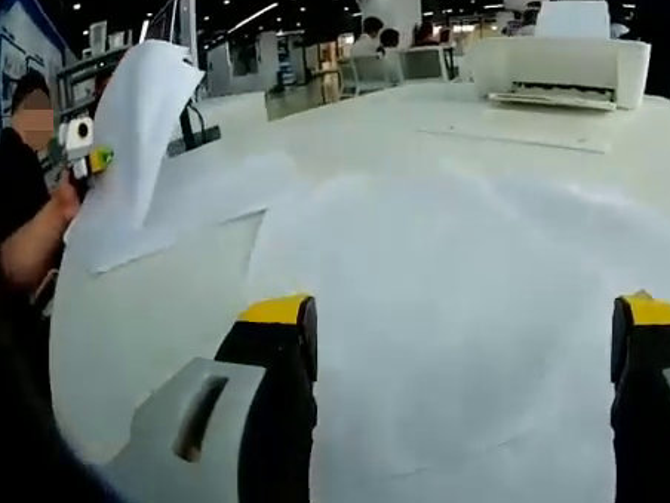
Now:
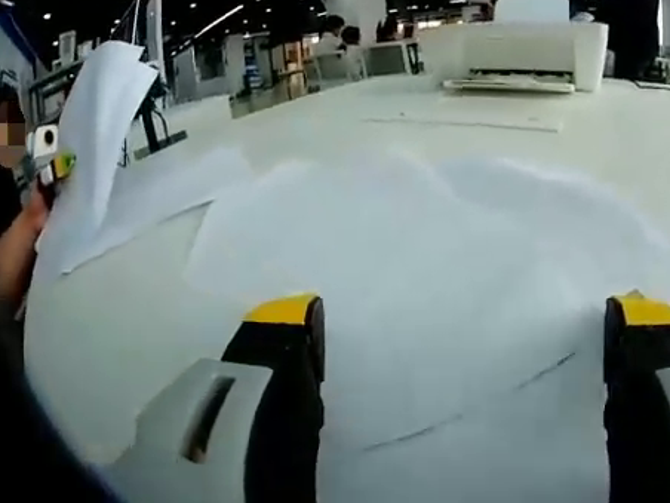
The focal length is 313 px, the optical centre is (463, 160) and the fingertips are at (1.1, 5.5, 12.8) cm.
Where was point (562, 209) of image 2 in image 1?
[609, 234]
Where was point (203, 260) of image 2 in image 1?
[259, 272]
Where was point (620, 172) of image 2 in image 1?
[661, 197]
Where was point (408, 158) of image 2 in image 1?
[460, 174]
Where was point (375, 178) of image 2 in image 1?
[429, 195]
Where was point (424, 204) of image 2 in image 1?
[480, 224]
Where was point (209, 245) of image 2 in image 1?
[264, 256]
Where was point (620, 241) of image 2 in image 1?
[658, 261]
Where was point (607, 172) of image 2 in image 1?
[646, 193]
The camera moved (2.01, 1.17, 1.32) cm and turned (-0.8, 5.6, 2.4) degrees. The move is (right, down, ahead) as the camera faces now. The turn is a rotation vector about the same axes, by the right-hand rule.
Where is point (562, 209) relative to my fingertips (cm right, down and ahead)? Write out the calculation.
In image 1: (609, 234)
Lens distortion: too large to triangulate
Estimated depth ≈ 19.6 cm
Right of the camera ≈ 6.5 cm
Down from the camera ≈ 3.2 cm
Offset = (right, down, depth) - fingertips = (6.5, 3.2, 19.6) - (1.1, 5.5, 12.8) = (5.4, -2.3, 6.8) cm
If I closed now, would that point be between the fingertips? no
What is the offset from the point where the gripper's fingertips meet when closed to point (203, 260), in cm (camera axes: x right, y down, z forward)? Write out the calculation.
In image 1: (259, 272)
Lens distortion: too large to triangulate
Estimated depth ≈ 14.7 cm
Right of the camera ≈ -17.4 cm
Down from the camera ≈ 6.7 cm
Offset = (right, down, depth) - fingertips = (-17.4, 6.7, 14.7) - (1.1, 5.5, 12.8) = (-18.5, 1.2, 1.9) cm
If I closed now, would that point be between the fingertips? no
